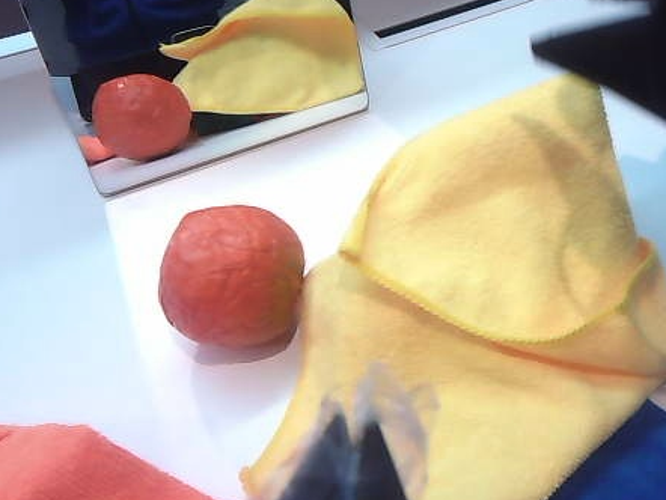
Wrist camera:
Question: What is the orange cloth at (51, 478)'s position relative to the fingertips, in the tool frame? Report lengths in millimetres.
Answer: 128 left, 145 down and 103 forward

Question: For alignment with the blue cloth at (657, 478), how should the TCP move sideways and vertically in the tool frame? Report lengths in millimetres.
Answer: 107 right and 170 down

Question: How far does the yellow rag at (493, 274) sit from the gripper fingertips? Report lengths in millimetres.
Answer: 222

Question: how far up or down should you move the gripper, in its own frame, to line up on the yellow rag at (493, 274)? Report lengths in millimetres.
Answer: 113 down

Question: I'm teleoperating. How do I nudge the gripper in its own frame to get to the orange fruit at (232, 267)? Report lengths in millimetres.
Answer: 78 left, 112 down and 190 forward

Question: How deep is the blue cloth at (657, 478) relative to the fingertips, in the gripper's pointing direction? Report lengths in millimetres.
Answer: 124

